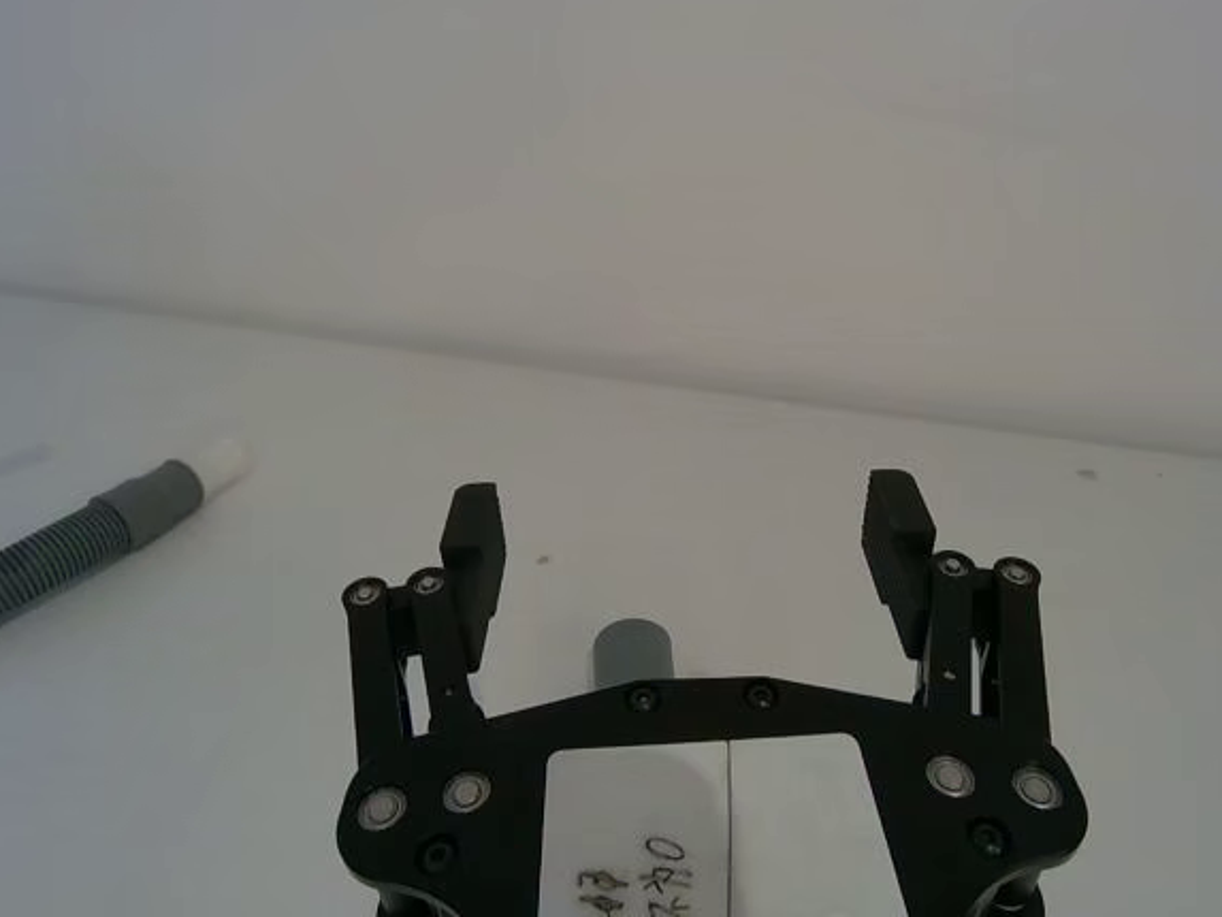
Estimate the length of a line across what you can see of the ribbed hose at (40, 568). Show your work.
Physical size ≈ 2.4 cm
Opposite edges: (24, 539), (52, 591)
Size in the image = √((52 - 24)² + (591 - 539)²) = 59 px
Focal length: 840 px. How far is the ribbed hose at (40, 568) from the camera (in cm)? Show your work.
Distance from the camera = focal length · physical size / size in the image = 840 · 2.4 / 59 = 34.2 cm
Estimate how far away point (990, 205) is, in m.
0.41
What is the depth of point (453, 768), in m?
0.11
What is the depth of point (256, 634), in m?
0.33
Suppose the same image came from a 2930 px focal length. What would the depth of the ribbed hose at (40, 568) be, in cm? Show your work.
Distance from the camera = focal length · physical size / size in the image = 2930 · 2.4 / 59 = 119.2 cm
